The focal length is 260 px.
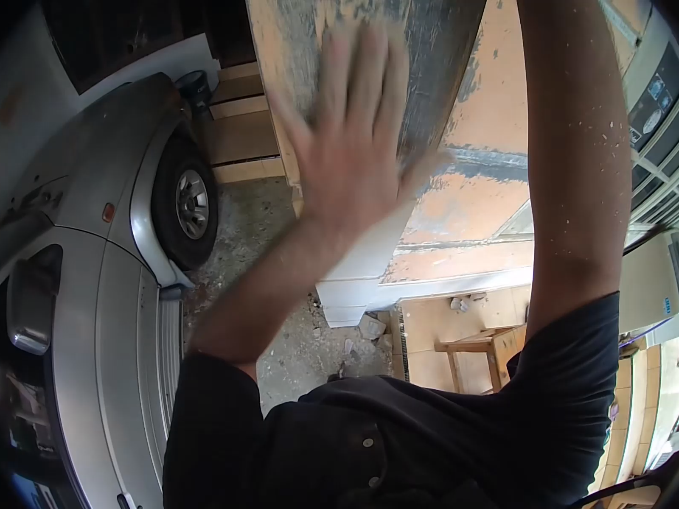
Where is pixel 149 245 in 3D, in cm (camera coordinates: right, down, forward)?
(-85.2, -4.1, 94.2)

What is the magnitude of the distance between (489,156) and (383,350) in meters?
1.295

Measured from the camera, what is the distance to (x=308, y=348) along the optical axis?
1434 mm

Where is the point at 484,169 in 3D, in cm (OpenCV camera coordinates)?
(24.1, -14.2, 37.0)

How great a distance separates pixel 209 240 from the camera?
1597 millimetres

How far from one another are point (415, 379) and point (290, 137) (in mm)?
1214

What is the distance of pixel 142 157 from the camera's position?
83.3 centimetres

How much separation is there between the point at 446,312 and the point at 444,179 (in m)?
1.039

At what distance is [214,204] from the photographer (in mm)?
1670

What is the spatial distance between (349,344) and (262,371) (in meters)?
0.551

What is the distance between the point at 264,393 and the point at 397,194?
4.961 feet

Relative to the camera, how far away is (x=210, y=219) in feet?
5.261

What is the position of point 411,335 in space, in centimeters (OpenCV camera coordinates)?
(36.0, 40.5, 122.1)

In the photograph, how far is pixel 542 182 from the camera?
146 mm

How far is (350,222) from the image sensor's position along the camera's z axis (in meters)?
0.225

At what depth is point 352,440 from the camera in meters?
0.226

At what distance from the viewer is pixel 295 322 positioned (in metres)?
1.465
